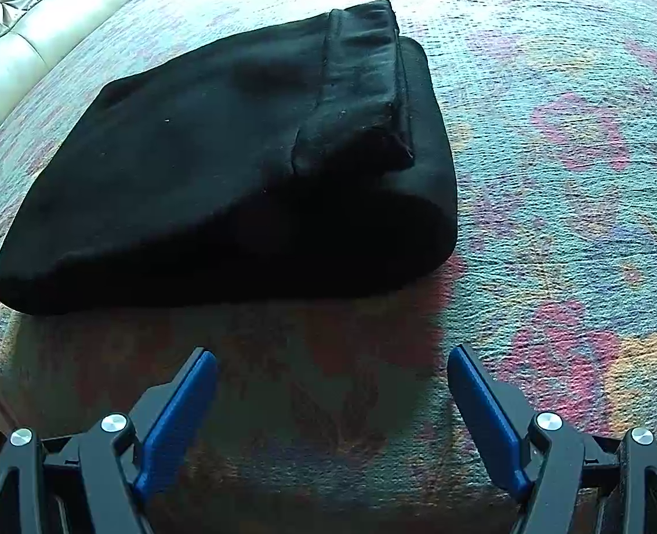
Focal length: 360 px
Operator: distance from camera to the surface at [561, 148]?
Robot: 17.2 centimetres
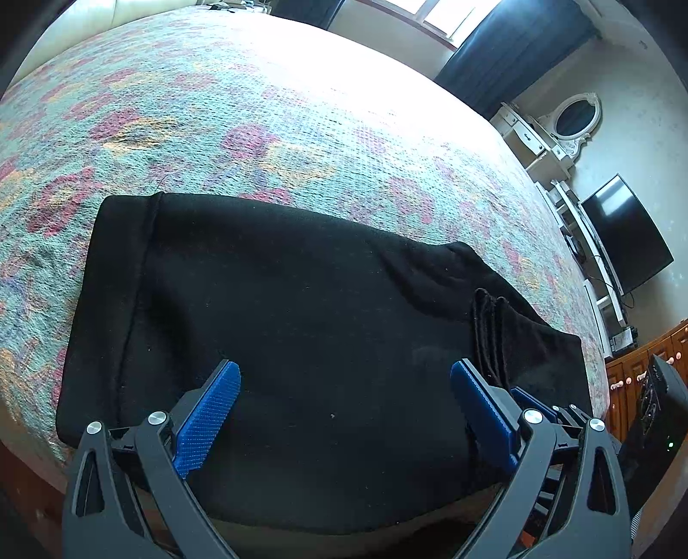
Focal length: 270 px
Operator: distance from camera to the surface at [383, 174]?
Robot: 29.7 centimetres
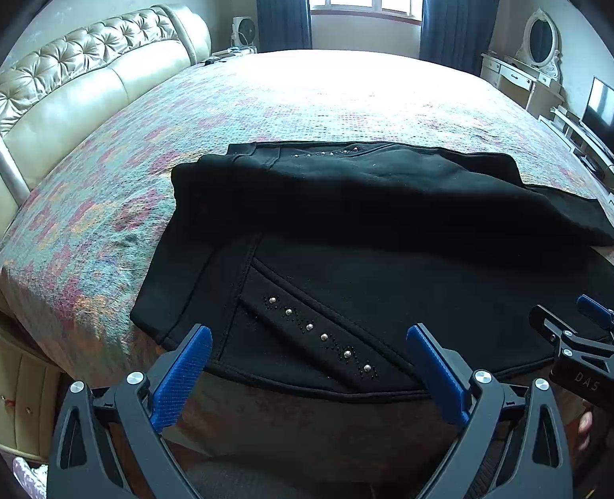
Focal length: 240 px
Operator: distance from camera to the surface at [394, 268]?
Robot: 15.2 centimetres
